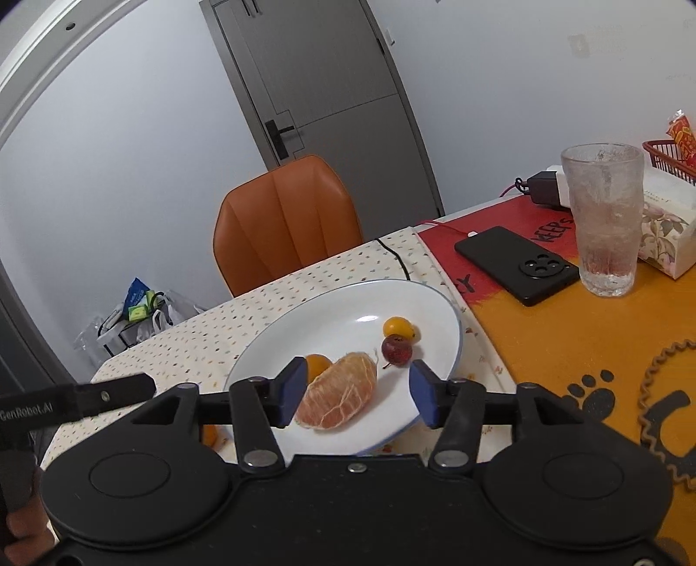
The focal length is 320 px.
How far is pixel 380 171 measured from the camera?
182.4 centimetres

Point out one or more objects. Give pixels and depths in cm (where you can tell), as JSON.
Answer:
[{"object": "small dark fruit", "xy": [396, 351], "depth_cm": 25.6}, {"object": "small citrus", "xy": [397, 327], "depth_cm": 27.7}, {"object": "phone", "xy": [518, 264], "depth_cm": 31.7}, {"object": "glass", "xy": [605, 218]}, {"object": "peeled segment", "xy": [339, 392], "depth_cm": 22.7}]

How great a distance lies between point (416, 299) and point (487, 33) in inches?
35.67

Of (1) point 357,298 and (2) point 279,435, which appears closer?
(2) point 279,435

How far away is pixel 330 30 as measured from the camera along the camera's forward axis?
141.2 centimetres

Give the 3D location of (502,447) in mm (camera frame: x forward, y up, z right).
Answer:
(161, -94, 86)

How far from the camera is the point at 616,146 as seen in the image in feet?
0.654

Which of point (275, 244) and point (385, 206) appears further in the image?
point (385, 206)

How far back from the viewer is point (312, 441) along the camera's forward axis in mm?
224

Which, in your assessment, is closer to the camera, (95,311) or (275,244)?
(275,244)

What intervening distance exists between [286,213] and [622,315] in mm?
953

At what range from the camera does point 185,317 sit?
1749mm

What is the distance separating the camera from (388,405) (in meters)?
0.230

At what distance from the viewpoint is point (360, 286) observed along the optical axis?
1.100ft

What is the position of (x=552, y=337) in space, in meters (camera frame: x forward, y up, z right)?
(0.230, -0.041, 0.161)

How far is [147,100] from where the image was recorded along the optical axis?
4.658 ft

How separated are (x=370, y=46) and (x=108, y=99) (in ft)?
5.500

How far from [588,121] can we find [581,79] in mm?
100
